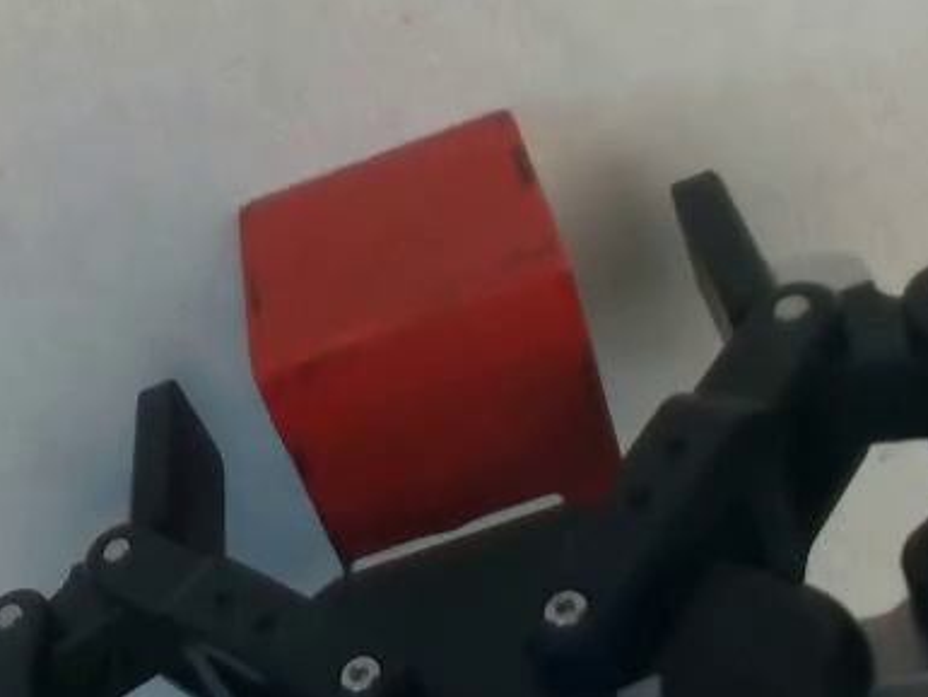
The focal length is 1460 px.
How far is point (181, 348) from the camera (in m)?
0.276
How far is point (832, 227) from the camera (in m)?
0.268
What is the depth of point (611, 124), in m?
0.251
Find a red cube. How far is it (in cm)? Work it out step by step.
Position in the image: (425, 365)
Endpoints: (264, 400), (577, 295)
Apparent size = √((577 − 264)² + (400 − 295)²) = 330 px
True size ≈ 4.8 cm
Depth = focal length × true size ÷ apparent size = 1460 × 4.8 ÷ 330 = 21.2 cm
